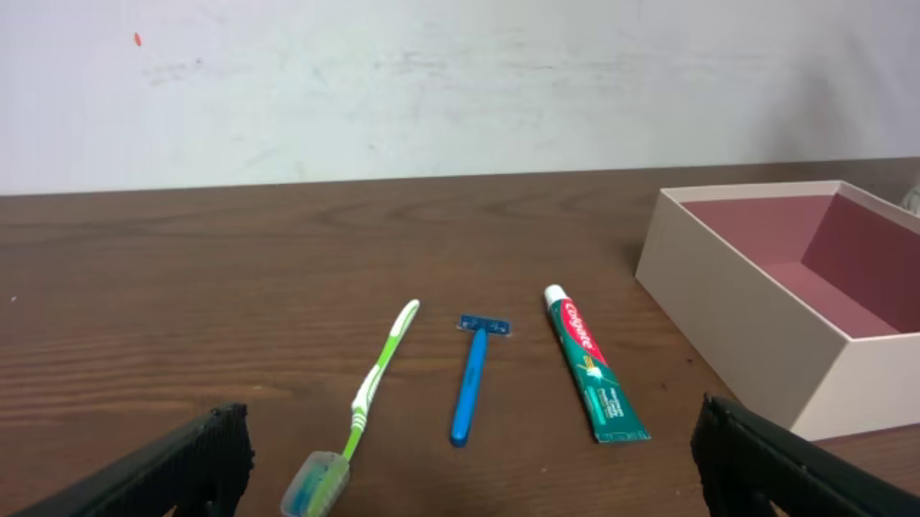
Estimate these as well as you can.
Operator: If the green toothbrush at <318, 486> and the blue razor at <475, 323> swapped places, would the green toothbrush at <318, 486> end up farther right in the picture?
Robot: yes
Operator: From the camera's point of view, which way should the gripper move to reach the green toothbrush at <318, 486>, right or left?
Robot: left
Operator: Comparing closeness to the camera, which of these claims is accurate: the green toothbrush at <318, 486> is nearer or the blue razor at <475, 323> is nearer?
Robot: the green toothbrush is nearer
